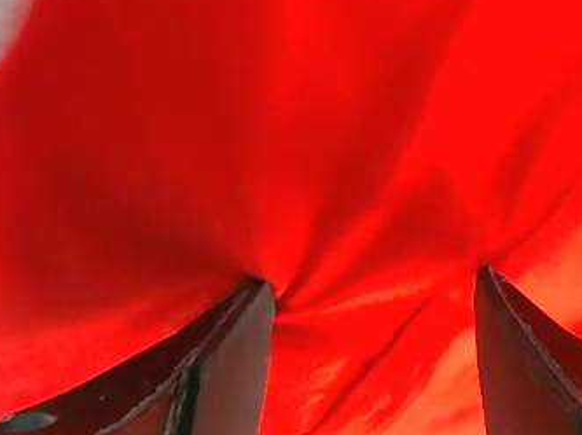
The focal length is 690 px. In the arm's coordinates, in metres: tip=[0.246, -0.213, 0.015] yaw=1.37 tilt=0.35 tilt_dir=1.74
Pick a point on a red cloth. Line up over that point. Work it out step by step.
Red cloth: at (362, 42)
Where the gripper would land: (366, 284)
Gap right in the image ≈ 0.002 m
Gap up in the image ≈ 0.056 m
Image right, in the arm's axes = (cos(yaw), sin(yaw)) = (cos(1.37), sin(1.37)) = (0.199, 0.980)
Image up, in the arm's axes = (-sin(yaw), cos(yaw)) = (-0.980, 0.199)
Move = gap right × image right + gap up × image up = 0.002 × (0.199, 0.980) + 0.056 × (-0.980, 0.199) = (-0.054, 0.013) m
New position = tip + move = (0.246, -0.213) + (-0.054, 0.013) = (0.192, -0.200) m
Distance to move = √((-0.054)² + 0.013²) = 0.056 m
Lined up to begin with (within 0.02 m)? 0.056 ≥ 0.02, so no
